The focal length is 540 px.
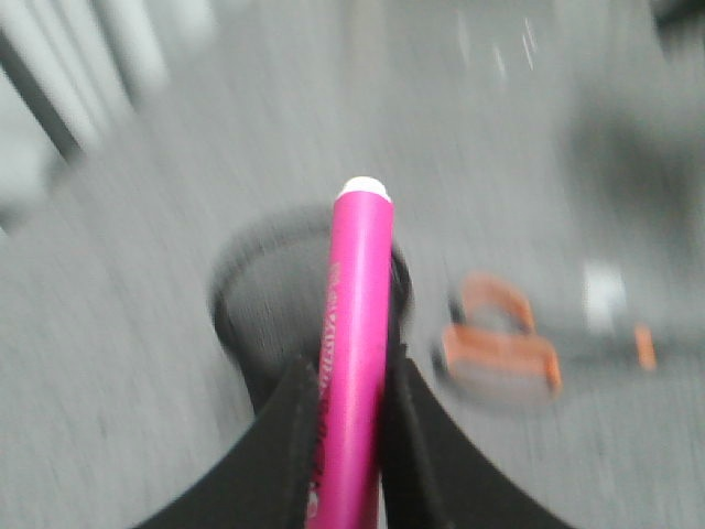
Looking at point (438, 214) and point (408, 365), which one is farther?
point (438, 214)

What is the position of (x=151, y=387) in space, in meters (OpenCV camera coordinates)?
(-0.118, 0.085, 0.320)

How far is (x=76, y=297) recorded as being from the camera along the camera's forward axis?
37.5 centimetres

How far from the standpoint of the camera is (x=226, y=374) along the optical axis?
1.064 feet

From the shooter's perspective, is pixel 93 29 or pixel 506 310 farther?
pixel 93 29

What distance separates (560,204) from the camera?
1.377 ft

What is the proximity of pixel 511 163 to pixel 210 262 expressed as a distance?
0.852ft

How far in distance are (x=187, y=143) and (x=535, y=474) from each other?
1.307 feet

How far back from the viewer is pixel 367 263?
0.12 meters

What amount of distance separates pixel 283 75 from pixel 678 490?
506 mm

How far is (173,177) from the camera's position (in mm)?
471

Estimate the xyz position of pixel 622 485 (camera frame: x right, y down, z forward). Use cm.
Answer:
(13.2, 11.8, 26.7)

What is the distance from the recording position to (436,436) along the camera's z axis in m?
0.08

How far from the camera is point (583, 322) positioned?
338mm

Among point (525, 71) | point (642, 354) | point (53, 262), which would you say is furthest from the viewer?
point (525, 71)

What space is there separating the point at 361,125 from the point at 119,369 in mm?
306

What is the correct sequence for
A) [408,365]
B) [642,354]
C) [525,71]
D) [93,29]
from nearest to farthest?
[408,365] → [642,354] → [93,29] → [525,71]

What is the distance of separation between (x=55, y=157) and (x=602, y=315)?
1.597 feet

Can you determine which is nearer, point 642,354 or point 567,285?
point 642,354

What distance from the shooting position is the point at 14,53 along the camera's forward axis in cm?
43.9

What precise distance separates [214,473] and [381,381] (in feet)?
0.15

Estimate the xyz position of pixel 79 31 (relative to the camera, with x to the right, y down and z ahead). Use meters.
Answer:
(-0.250, -0.193, 0.503)

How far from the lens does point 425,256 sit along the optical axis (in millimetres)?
386
